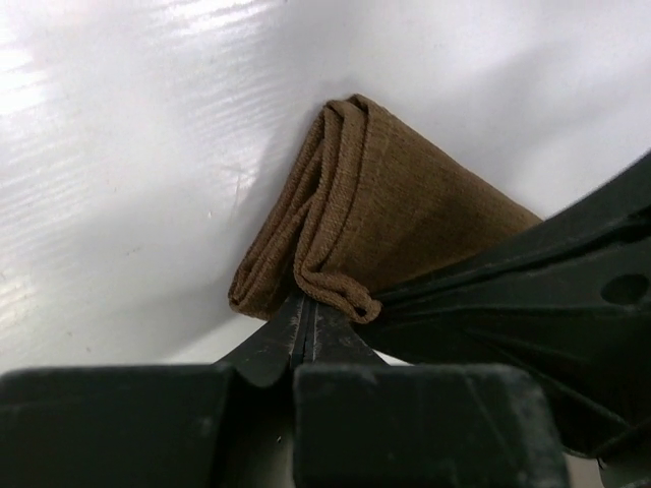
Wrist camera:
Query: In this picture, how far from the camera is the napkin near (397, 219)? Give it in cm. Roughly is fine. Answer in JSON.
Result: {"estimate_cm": 15}
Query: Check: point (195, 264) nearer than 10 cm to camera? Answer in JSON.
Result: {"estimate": false}
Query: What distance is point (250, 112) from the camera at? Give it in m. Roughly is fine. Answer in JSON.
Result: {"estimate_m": 0.13}
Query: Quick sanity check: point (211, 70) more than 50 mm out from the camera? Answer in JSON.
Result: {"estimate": true}
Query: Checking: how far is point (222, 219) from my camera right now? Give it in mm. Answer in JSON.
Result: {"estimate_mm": 137}
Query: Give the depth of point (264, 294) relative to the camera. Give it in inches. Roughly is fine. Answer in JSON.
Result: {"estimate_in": 5}
